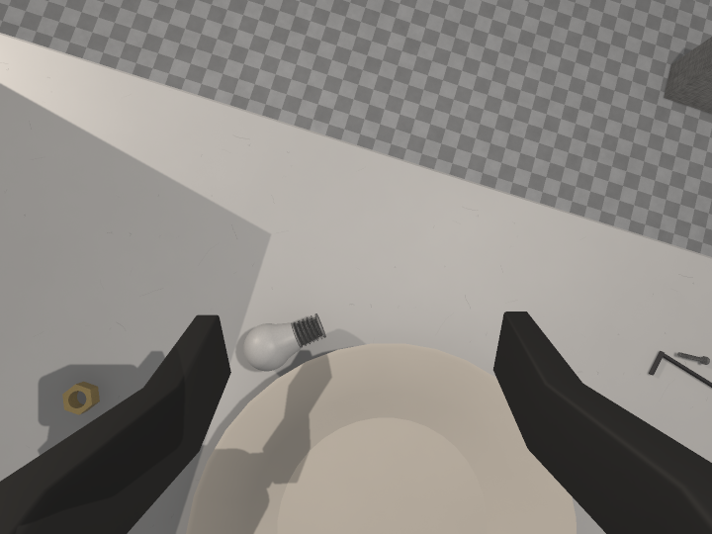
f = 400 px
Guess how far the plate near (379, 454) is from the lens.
25.4 cm
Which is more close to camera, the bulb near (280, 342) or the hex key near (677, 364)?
the bulb
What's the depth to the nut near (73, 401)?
24.3 cm
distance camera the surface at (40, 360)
24.7 cm
